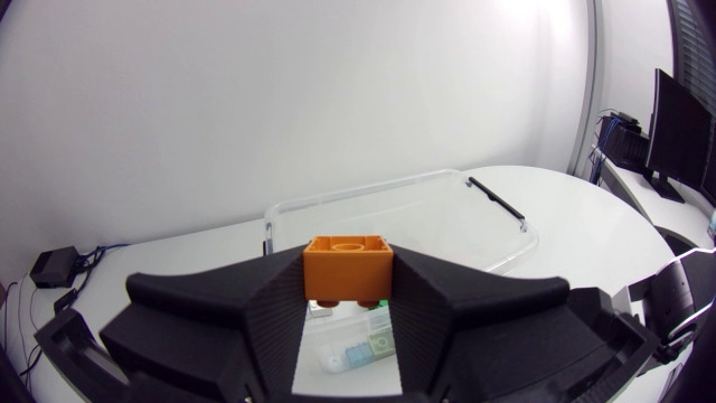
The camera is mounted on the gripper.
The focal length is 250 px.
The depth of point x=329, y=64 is 484 mm.
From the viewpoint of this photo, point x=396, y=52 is 513 mm away.
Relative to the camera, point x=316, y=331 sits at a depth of 160 mm.
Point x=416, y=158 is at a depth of 665 mm.
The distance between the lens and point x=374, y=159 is 624 mm.
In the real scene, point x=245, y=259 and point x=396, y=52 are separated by 549 mm, point to point.
